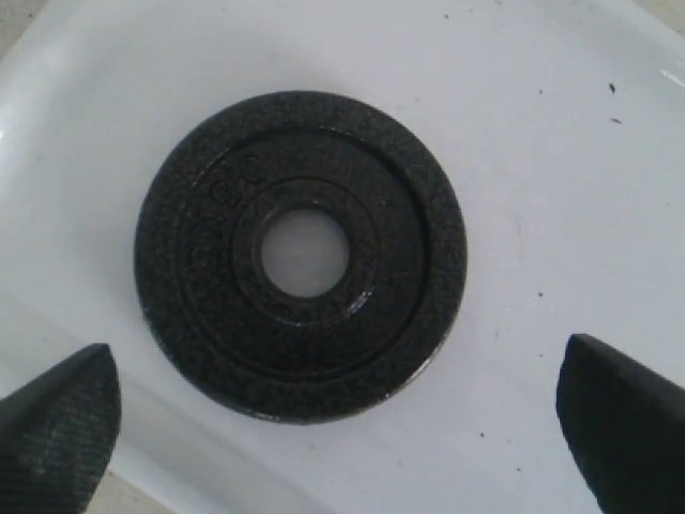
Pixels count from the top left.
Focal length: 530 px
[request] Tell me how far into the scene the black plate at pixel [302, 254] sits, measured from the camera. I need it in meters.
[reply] 0.153 m.
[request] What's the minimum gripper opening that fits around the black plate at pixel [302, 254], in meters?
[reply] 0.090 m.
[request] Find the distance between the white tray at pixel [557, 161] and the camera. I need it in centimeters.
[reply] 16.8 cm.
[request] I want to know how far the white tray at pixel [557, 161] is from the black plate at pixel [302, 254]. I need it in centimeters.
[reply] 8.6 cm.
